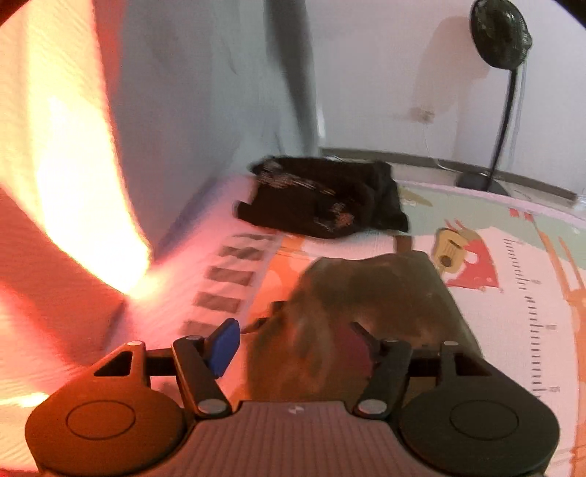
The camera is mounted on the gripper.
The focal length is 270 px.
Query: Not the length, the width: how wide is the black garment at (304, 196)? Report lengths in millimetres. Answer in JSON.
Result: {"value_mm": 265}
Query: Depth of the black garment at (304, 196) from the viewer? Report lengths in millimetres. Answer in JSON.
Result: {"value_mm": 462}
